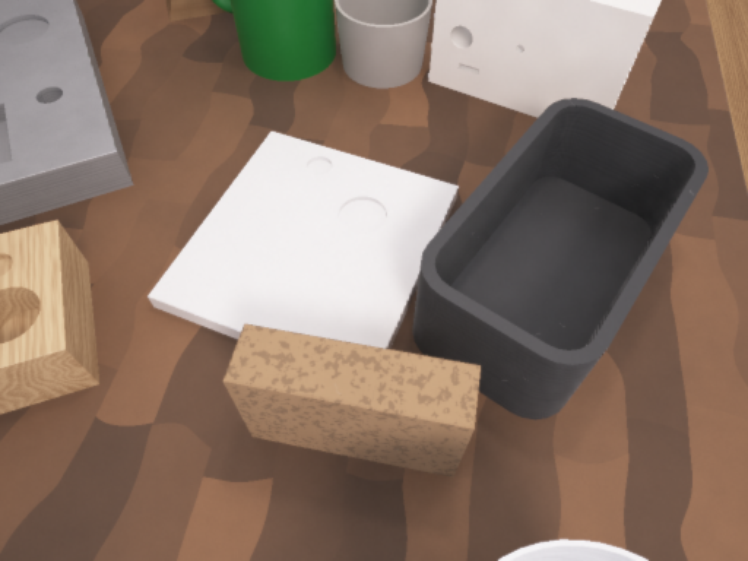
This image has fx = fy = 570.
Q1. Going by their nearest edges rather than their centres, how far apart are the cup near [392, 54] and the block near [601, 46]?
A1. 0.7cm.

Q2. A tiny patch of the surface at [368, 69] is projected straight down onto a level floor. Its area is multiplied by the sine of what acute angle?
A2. 5°.

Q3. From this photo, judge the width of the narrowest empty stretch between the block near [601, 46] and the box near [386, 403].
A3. 23.0cm.

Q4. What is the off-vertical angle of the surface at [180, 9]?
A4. 0°.

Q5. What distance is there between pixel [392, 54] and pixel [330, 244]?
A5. 15.7cm.

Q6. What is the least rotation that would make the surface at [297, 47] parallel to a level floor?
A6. 90°.

